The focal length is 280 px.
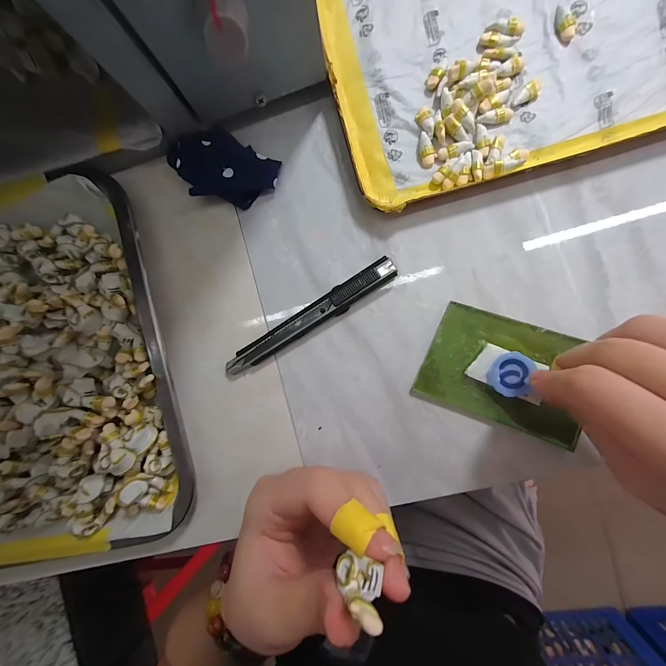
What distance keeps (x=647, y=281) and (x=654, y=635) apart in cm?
126.4

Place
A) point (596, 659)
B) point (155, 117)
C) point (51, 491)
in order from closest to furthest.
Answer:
1. point (155, 117)
2. point (51, 491)
3. point (596, 659)

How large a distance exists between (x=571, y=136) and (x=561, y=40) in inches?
2.36

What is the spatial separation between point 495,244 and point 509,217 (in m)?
0.02

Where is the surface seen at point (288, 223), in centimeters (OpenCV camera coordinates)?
(-3.2, -7.8, 19.8)

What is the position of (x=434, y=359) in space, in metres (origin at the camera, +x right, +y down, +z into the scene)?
(0.067, 0.018, 0.186)

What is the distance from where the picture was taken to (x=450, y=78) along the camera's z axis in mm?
174

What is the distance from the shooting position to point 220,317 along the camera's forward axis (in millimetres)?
206

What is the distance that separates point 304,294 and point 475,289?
0.379 ft

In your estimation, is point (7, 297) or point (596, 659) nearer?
point (7, 297)

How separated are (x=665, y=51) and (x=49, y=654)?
108.3 centimetres

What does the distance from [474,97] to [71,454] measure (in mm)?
344

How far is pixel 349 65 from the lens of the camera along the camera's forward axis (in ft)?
0.61

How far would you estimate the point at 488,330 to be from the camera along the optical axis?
0.594 feet

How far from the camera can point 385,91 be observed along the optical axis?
186 mm

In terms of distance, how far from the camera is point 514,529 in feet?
1.07

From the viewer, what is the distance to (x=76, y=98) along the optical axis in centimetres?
18.6

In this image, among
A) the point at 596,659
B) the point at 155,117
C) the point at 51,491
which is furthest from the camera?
the point at 596,659

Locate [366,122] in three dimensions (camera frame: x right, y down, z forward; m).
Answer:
(0.023, -0.142, 0.188)

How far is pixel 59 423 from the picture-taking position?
0.17 metres

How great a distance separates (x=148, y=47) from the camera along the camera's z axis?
0.457 ft

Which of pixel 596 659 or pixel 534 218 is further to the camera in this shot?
pixel 596 659

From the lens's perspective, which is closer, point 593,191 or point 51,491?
point 593,191
